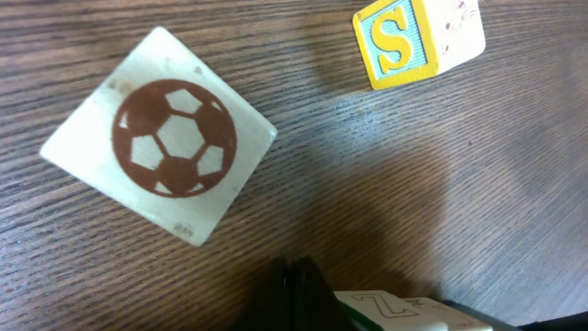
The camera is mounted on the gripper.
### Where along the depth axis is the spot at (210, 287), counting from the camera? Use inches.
3.5

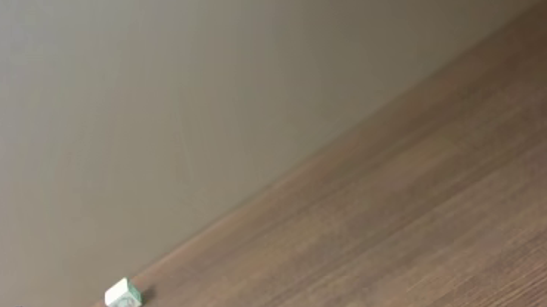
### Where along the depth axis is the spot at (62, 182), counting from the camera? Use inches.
23.2

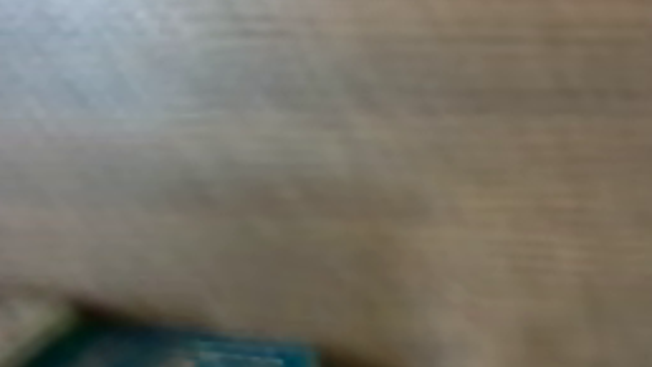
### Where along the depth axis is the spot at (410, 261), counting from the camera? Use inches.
3.7

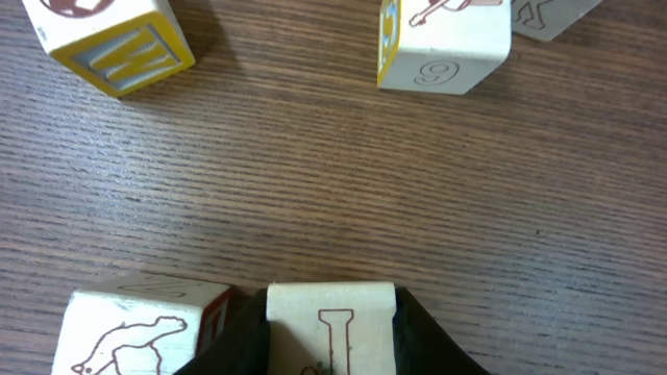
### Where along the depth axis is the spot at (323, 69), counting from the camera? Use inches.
4.6

